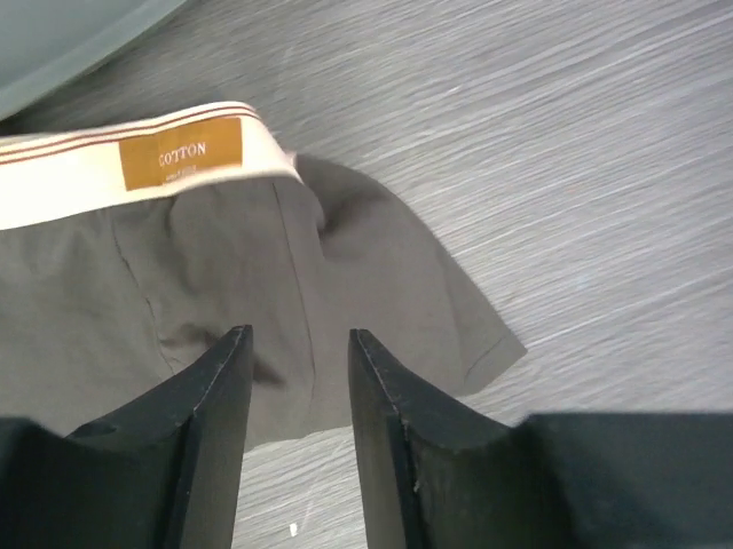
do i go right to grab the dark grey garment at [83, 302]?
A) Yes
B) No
B
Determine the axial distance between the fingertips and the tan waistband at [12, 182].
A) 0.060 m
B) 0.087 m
B
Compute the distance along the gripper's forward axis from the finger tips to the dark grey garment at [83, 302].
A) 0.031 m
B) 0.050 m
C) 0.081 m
C
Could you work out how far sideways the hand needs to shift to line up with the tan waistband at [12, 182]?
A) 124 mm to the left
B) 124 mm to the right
A
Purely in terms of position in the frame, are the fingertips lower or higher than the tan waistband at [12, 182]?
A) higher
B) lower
B
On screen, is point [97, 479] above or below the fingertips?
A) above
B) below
B
